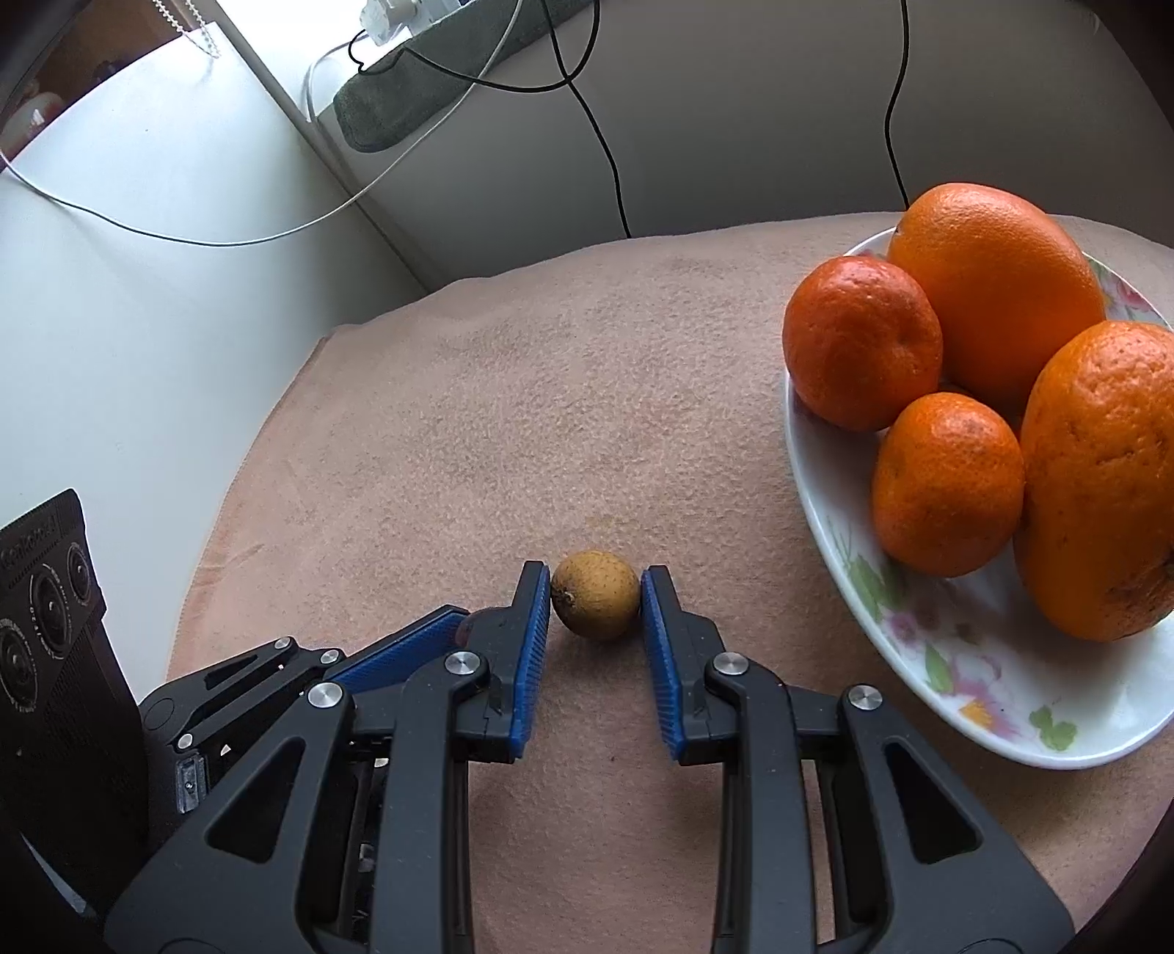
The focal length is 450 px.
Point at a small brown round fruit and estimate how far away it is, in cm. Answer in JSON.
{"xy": [593, 588], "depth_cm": 11.2}
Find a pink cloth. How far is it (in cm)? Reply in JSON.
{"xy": [593, 395], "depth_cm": 17.8}
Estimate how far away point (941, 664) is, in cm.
6.3
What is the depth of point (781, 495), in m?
0.126
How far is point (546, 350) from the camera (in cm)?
20.4
